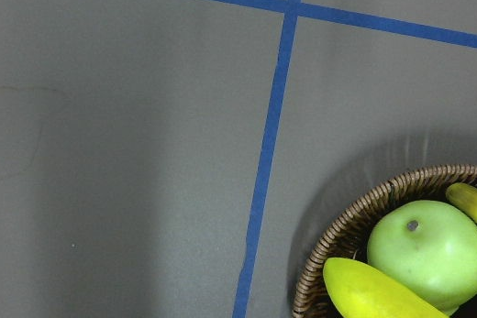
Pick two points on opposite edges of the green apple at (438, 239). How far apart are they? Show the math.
Physical span: about 6.1 cm
Endpoints: (408, 287), (458, 210)
Span in pixels = sqrt((458 - 408)^2 + (287 - 210)^2) = 92 px
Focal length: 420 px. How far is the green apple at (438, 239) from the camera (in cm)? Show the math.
Depth = focal length * physical span / span in pixels = 420 * 6.1 / 92 = 27.8 cm
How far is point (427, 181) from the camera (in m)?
0.296
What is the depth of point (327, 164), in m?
0.326
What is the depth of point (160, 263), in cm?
32.4
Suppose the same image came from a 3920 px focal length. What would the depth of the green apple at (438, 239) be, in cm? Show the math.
Depth = focal length * physical span / span in pixels = 3920 * 6.1 / 92 = 259.9 cm
